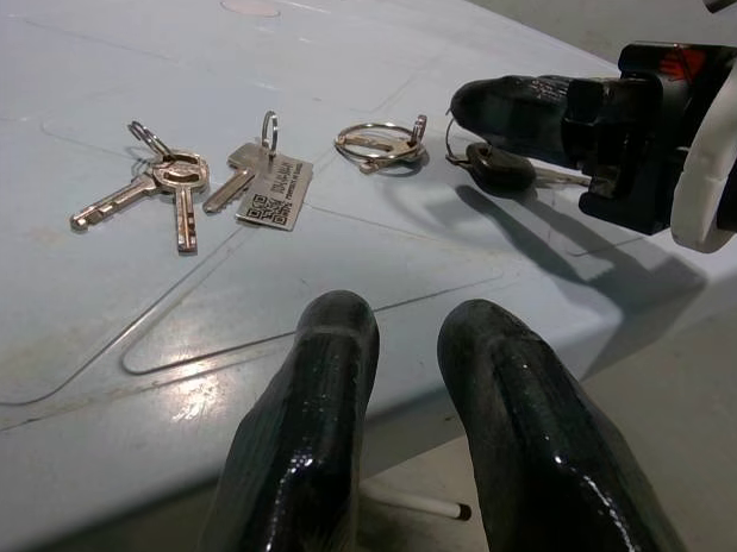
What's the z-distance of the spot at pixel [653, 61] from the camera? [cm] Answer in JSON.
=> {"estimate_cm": 16}
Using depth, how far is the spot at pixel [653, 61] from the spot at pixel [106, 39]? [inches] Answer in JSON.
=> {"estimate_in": 11}
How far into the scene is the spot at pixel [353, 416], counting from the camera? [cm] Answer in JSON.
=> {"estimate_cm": 7}
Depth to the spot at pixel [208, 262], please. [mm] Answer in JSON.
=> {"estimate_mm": 150}
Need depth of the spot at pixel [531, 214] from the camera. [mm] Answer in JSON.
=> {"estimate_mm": 218}
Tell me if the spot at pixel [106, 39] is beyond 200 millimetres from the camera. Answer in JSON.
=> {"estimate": true}
